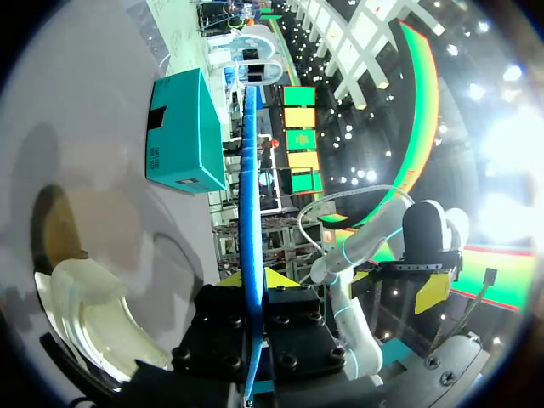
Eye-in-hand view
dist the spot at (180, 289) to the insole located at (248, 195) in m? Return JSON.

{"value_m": 0.50}

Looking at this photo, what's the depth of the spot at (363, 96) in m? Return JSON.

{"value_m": 4.23}

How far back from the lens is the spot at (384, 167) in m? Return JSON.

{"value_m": 4.13}

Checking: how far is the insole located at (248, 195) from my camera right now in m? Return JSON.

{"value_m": 0.06}

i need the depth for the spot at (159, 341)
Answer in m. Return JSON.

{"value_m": 0.24}

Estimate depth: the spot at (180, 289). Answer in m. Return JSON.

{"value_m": 0.43}

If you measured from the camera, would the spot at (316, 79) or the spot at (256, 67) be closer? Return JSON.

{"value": "spot at (256, 67)"}

